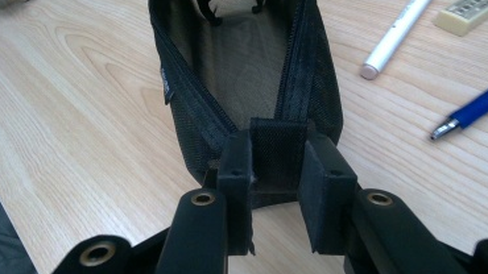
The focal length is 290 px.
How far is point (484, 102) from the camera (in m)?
0.165
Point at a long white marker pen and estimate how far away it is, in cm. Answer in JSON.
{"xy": [383, 52], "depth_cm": 19.9}
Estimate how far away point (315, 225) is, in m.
0.081
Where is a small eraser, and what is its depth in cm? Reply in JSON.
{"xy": [459, 19], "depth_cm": 20.3}
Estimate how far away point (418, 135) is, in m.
0.171
